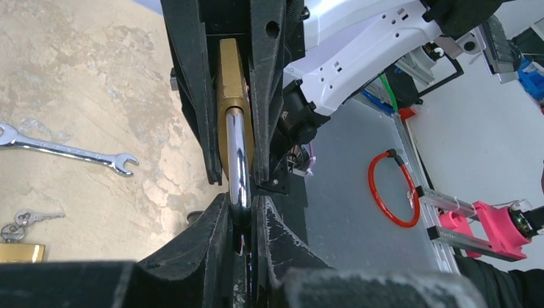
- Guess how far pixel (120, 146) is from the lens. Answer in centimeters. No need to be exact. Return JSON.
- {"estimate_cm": 44}
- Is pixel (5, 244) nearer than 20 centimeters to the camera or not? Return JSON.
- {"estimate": false}
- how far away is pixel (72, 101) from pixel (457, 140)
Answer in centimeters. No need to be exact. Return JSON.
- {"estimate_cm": 287}
